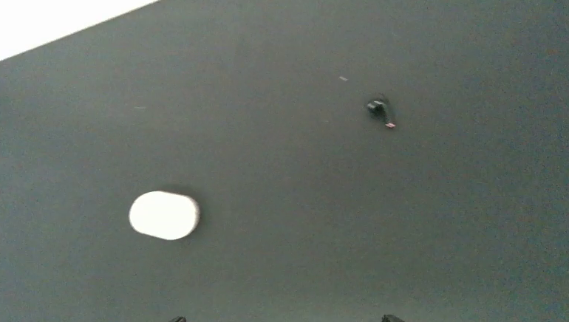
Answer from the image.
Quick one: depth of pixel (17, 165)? About 426 mm.
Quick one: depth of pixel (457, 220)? About 239 mm.
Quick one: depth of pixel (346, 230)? About 260 mm.
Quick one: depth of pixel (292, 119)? About 316 mm.
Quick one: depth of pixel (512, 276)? About 217 mm.
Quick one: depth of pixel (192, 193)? About 319 mm.
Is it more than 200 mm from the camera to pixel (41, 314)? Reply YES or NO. YES.
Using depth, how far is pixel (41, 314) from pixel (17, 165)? About 219 mm.
